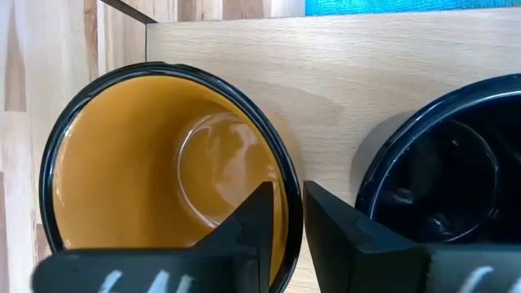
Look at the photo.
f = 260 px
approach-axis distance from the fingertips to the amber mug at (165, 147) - 2.1 in
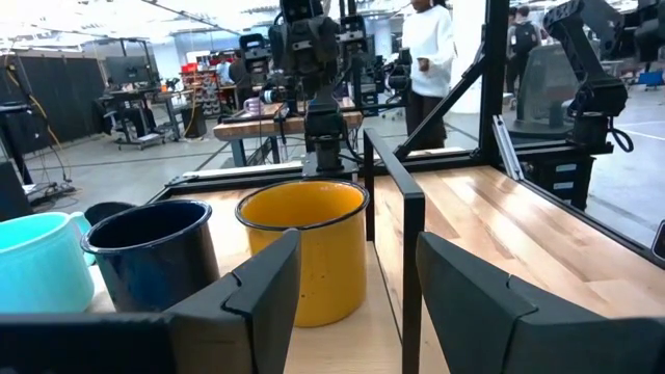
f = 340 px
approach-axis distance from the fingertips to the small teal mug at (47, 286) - 5.8 in
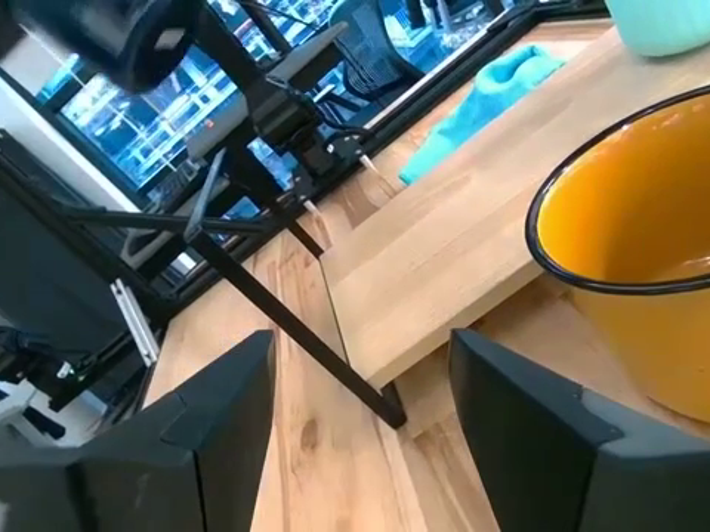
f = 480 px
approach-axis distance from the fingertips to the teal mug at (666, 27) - 9.4 in
